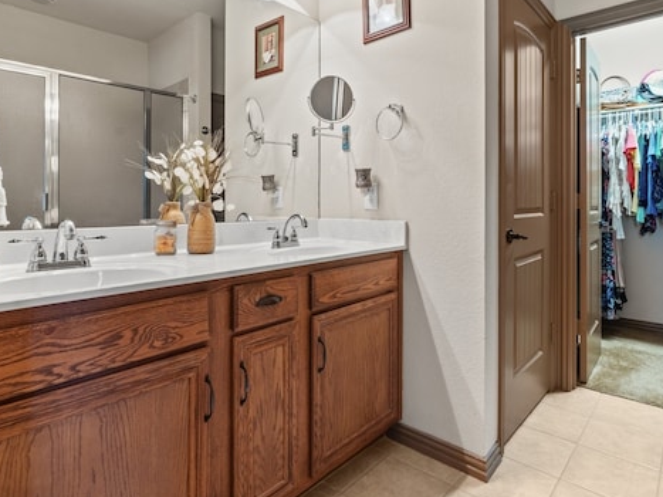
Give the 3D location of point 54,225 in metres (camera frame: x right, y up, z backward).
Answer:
(-0.88, 0.07, -1.48)

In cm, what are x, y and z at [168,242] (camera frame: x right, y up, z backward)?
(-57, 2, -162)

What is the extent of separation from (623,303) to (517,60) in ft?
8.52

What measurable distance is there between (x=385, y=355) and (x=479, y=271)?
1.69ft

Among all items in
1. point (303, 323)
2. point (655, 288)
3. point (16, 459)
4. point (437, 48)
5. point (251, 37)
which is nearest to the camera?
point (16, 459)

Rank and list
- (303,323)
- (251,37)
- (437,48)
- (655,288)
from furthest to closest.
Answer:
(655,288) → (251,37) → (437,48) → (303,323)

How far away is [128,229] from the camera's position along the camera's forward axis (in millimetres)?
1638

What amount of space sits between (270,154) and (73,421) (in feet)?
4.92

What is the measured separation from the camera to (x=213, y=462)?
121 centimetres

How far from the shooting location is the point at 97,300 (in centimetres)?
98

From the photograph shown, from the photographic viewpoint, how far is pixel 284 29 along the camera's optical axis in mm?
2218

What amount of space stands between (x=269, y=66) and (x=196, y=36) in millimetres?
421

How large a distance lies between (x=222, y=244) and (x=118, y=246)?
445 millimetres

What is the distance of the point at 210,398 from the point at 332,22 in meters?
1.82

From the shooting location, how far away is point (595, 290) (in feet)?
8.89

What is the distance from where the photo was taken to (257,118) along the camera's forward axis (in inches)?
84.1

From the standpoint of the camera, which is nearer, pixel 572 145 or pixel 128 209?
pixel 128 209

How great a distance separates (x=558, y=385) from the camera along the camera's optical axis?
2.44 meters

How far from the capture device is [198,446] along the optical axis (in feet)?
3.84

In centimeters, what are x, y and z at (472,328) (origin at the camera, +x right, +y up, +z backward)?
(55, -31, -171)

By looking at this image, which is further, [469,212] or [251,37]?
[251,37]

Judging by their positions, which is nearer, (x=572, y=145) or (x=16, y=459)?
(x=16, y=459)

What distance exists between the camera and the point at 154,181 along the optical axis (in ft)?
5.61
